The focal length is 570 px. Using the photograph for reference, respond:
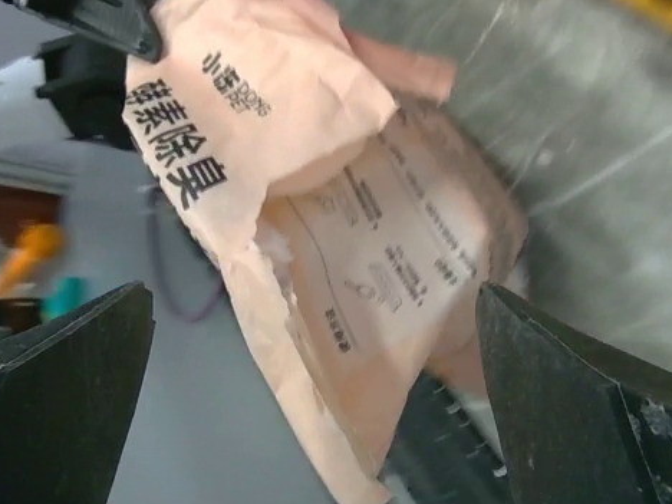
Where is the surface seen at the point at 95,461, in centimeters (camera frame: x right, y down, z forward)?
(-4.9, 4.3, 11.6)

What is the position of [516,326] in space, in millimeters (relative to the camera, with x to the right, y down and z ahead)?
(37, 15, 118)

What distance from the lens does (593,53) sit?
28.6 cm

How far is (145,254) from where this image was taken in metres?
0.628

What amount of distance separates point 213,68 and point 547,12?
0.187m

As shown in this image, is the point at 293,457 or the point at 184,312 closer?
the point at 293,457

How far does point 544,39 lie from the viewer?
30.7 cm

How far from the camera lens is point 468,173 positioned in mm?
268

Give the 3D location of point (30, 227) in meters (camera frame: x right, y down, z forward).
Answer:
(-0.453, -0.036, 0.828)

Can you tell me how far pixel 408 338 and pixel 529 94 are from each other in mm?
171

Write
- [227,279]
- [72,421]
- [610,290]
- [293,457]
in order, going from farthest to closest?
[293,457] > [610,290] > [227,279] > [72,421]

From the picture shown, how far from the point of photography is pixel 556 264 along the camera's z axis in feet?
0.952

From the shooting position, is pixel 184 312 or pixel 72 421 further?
pixel 184 312

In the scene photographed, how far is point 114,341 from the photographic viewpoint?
0.406 feet

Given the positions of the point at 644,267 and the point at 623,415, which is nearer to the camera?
the point at 623,415

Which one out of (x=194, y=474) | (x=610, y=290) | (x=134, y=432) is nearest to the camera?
(x=610, y=290)

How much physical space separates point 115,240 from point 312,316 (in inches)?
21.46

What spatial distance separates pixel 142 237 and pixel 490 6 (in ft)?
1.498

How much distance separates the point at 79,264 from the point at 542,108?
67.6cm

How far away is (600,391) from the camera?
0.081m

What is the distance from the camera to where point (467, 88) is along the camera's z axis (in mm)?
342

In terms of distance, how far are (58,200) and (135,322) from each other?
0.795 meters

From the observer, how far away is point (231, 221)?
0.216m
